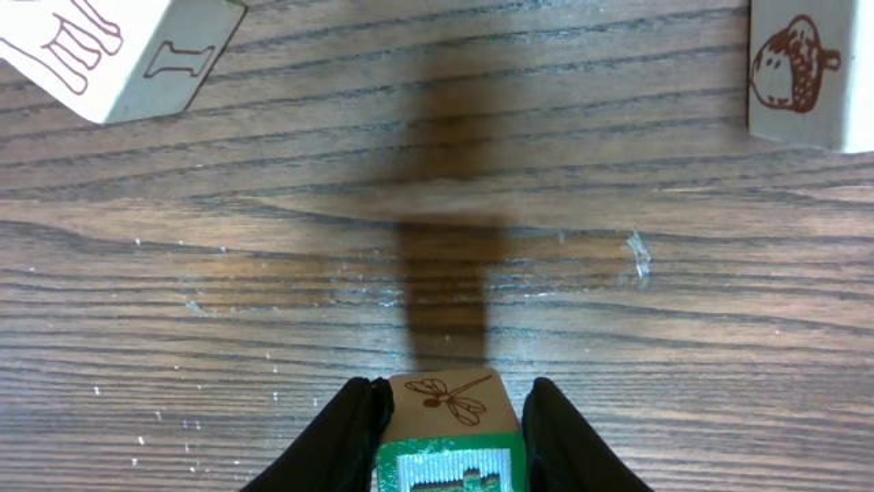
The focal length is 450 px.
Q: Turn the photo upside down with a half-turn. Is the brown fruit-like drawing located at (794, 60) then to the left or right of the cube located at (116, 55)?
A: left
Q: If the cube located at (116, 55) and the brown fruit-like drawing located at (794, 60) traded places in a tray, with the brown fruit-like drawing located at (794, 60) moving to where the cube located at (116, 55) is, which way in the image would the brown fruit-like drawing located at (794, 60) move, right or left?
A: left
